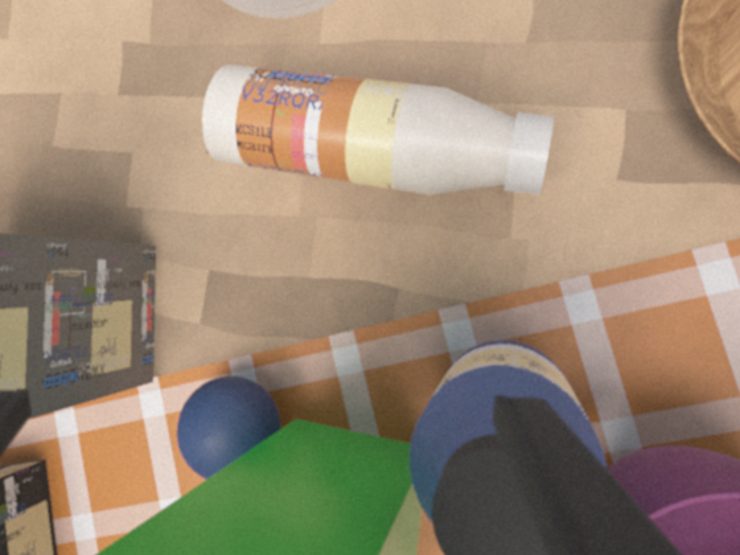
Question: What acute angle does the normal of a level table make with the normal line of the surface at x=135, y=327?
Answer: 90°

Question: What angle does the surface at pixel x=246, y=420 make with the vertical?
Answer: 42°

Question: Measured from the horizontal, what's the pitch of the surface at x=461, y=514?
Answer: 0°

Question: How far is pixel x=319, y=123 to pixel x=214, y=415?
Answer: 0.120 m

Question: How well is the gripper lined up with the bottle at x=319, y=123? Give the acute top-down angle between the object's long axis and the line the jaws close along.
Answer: 10°

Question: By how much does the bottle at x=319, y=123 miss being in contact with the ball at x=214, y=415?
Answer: 0.089 m

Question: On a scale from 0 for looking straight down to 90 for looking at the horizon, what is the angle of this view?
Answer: 12°

